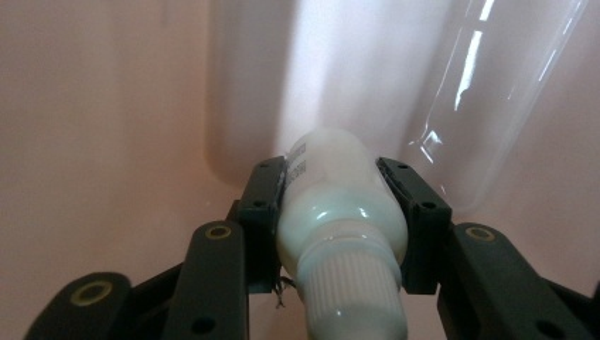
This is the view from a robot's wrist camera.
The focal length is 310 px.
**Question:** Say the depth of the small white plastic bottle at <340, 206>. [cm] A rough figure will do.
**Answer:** 7 centimeters, roughly.

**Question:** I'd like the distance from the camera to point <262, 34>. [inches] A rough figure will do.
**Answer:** Maybe 5 inches.

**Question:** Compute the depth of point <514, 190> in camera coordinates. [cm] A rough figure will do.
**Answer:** Roughly 15 centimeters from the viewpoint.

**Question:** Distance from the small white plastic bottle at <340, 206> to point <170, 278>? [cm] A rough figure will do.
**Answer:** About 4 centimeters apart.

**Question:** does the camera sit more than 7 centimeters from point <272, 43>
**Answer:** yes

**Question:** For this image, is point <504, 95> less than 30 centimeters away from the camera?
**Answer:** yes

